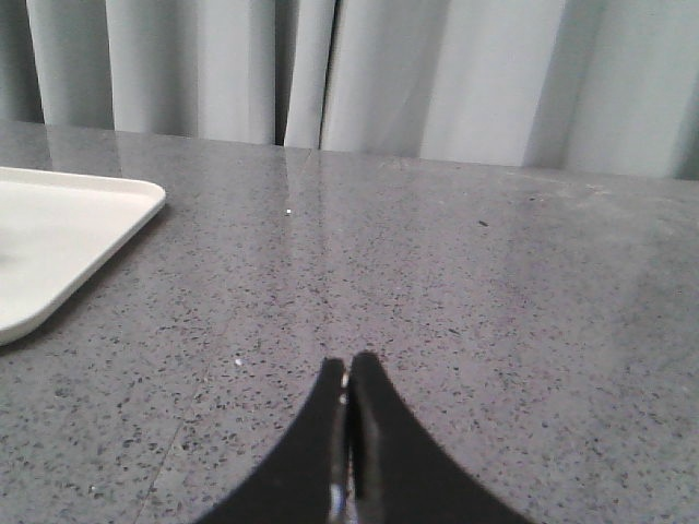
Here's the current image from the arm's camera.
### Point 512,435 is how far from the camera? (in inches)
Roughly 9.0 inches.

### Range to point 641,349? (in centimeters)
Maybe 29.6 centimeters.

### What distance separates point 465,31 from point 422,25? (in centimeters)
4.8 centimeters or so.

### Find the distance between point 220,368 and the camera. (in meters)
Point 220,368 sits about 0.254 meters away.

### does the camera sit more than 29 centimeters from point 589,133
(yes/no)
Yes

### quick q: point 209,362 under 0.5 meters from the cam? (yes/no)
Yes

